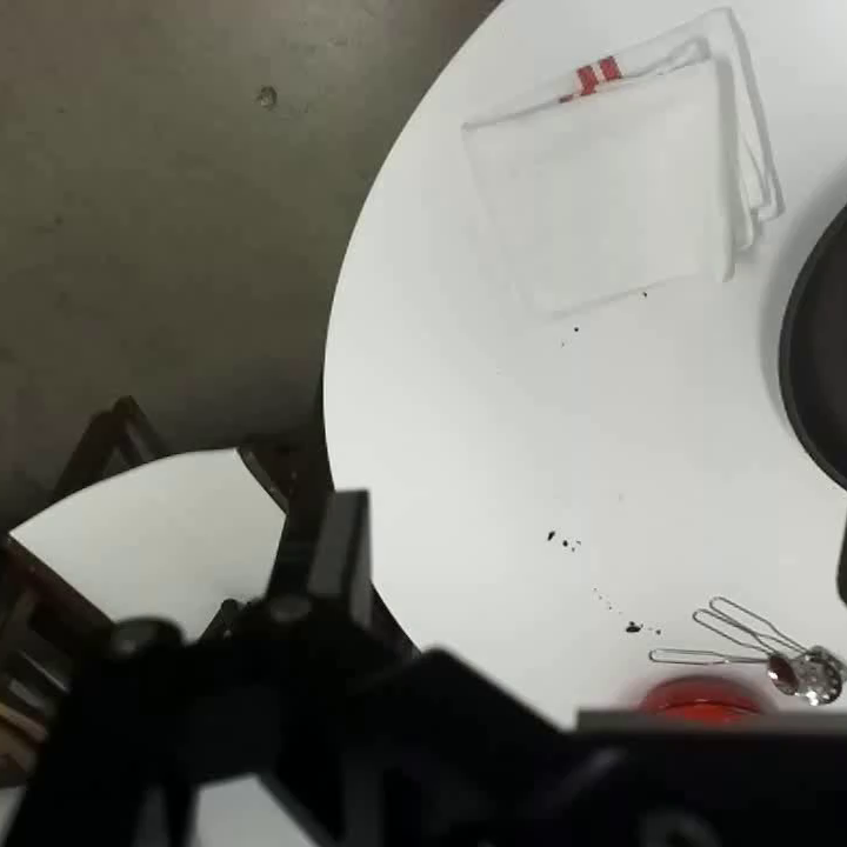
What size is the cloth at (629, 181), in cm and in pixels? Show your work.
Actual size ~ 18.5 cm
Edges: (498, 237), (762, 126)
Size in pixels = sqrt((762 - 498)**2 + (237 - 126)**2) = 286 px
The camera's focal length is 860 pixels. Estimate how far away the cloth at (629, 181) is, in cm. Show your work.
Depth = focal length * actual size / size in pixels = 860 * 18.5 / 286 = 55.6 cm
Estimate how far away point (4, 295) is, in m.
1.563
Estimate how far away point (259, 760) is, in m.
0.114
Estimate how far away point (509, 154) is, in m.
0.571
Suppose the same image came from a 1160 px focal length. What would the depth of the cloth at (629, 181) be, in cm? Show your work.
Depth = focal length * actual size / size in pixels = 1160 * 18.5 / 286 = 75.0 cm
